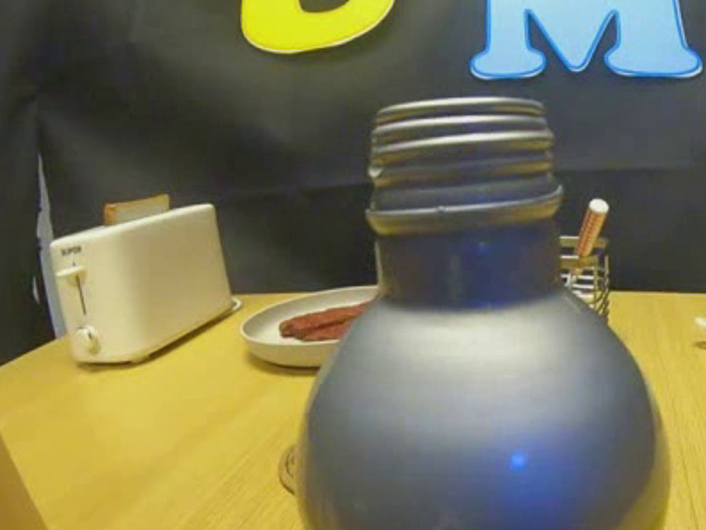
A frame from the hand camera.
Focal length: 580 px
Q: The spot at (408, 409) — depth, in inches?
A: 3.0
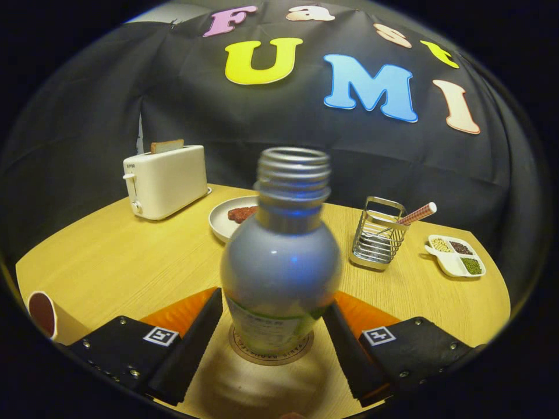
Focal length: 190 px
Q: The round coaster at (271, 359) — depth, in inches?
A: 4.7
